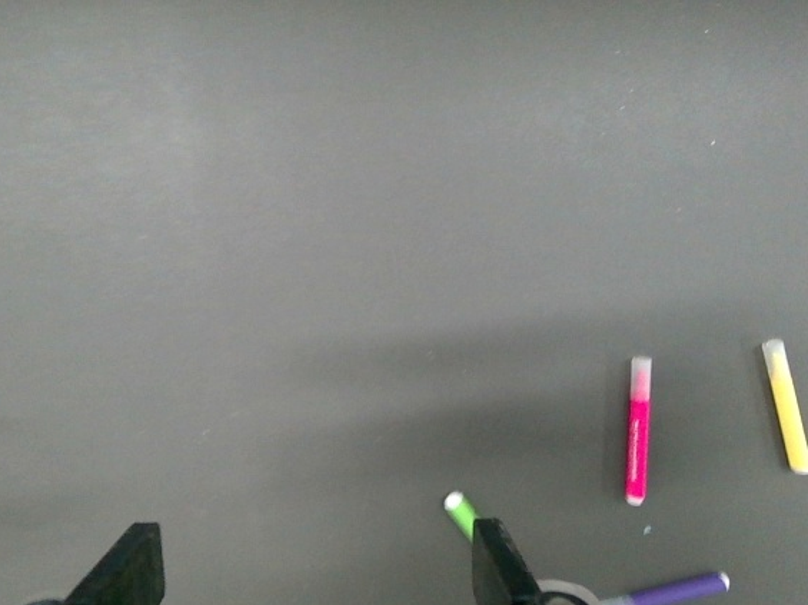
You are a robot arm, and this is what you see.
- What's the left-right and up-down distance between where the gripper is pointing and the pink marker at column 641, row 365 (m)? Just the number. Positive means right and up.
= (+0.253, +0.022)
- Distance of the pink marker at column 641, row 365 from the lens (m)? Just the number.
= 0.467
